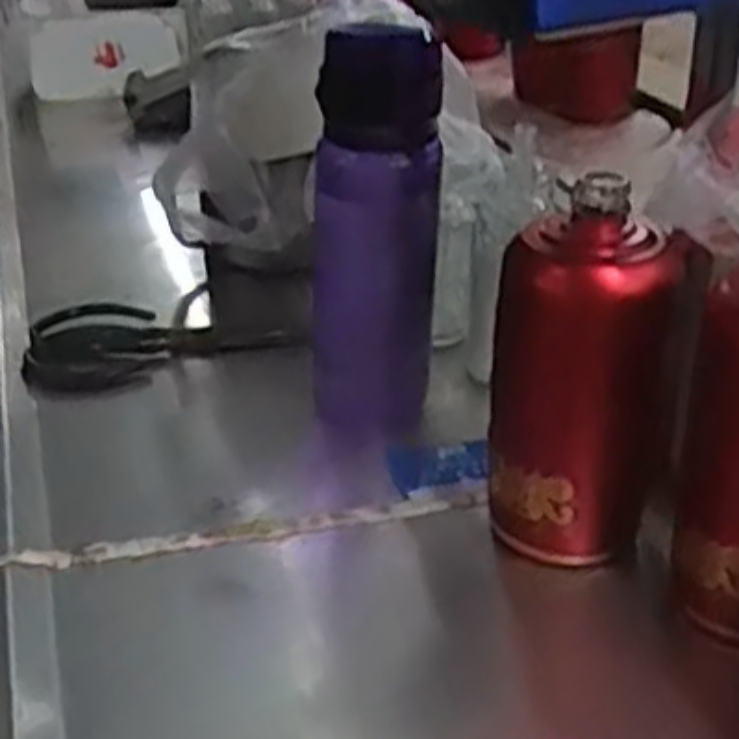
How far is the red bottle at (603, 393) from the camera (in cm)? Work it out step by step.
Edges: (608, 171), (558, 566)
Actual size ≈ 20.0 cm
Size in pixels = √((608 - 558)² + (566 - 171)²) = 398 px
Focal length ≈ 1180 px
Distance from the camera = focal length × actual size / size in pixels = 1180 × 20.0 / 398 = 59.3 cm
